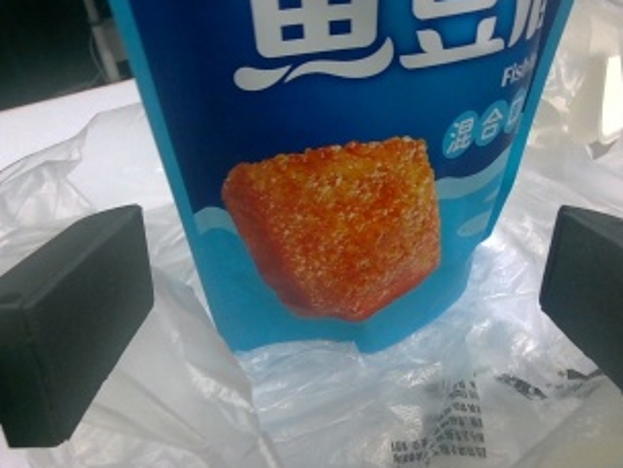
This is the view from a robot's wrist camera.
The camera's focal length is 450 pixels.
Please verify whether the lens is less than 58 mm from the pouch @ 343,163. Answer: no
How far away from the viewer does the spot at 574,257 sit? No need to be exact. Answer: 90 mm, roughly.
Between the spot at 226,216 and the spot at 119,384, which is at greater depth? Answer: It's the spot at 119,384.
